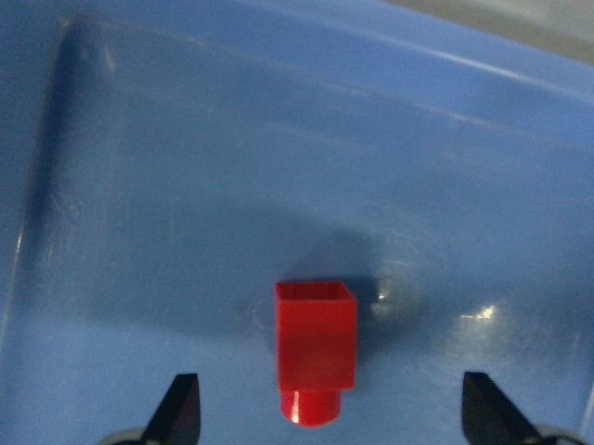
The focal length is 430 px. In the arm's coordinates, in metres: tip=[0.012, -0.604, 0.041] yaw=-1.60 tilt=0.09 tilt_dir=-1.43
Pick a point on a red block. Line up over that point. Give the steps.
Red block: pixel (316, 312)
Where the gripper would land: (326, 362)
Offset right in the image ~ -0.004 m
Offset up in the image ~ 0.021 m
Image right, in the arm's axes = (cos(yaw), sin(yaw)) = (cos(-1.60), sin(-1.60)) = (-0.029, -1.000)
Image up, in the arm's axes = (-sin(yaw), cos(yaw)) = (1.000, -0.029)
Move = offset right * image right + offset up * image up = -0.004 * (-0.029, -1.000) + 0.021 * (1.000, -0.029) = (0.021, 0.003) m
Goal = tip + move = (0.012, -0.604) + (0.021, 0.003) = (0.033, -0.601) m
Distance to move = sqrt(0.021**2 + 0.003**2) = 0.021 m
Lined up already (within 0.02 m)? 0.021 >= 0.02, so no
